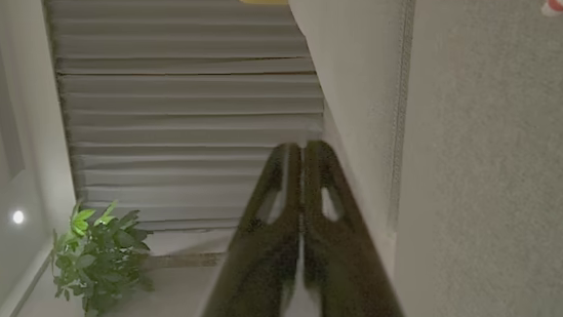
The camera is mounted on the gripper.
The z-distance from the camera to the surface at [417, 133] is 0.363 meters.
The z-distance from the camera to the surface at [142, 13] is 3.544 meters.
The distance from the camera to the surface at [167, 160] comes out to 4.038 meters.
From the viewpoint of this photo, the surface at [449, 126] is 0.286 meters away.
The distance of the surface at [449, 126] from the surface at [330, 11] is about 0.574 meters.
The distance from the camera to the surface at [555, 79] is 0.182 meters.
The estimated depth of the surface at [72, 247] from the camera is 3.514 meters.
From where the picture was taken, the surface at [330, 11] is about 0.815 meters away.
